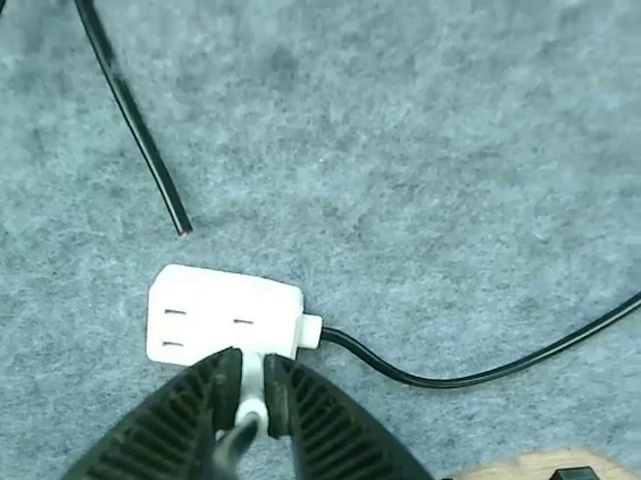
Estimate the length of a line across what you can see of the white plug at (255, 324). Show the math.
Real span ≈ 5.7 cm
Opposite edges: (147, 310), (320, 333)
Span in pixels = √((320 − 147)² + (333 − 310)²) = 175 px
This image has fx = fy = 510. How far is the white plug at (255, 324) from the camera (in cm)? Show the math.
Distance = focal length × real span ÷ span in pixels = 510 × 5.7 ÷ 175 = 16.6 cm
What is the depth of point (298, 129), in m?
0.157
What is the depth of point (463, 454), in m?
0.198
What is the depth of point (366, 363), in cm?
18.0
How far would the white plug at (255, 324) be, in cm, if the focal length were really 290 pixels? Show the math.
Distance = focal length × real span ÷ span in pixels = 290 × 5.7 ÷ 175 = 9.4 cm
